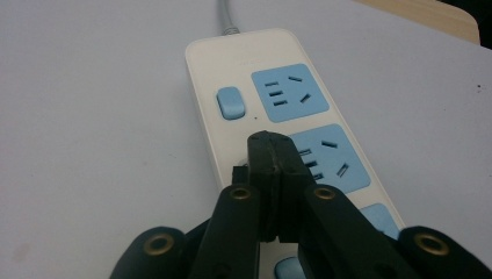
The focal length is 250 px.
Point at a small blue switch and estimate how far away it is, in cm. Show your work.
Position in the image: (231, 104)
Opposite edges: (219, 107), (241, 99)
Size in pixels = sqrt((241 - 219)^2 + (107 - 99)^2) = 23 px
Actual size: about 1.2 cm
Depth = focal length * actual size / size in pixels = 250 * 1.2 / 23 = 13.0 cm
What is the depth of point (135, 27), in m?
0.194
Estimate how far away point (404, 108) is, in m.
0.176
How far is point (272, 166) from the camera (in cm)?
7.8
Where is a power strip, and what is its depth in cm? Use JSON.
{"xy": [261, 91], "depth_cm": 13.4}
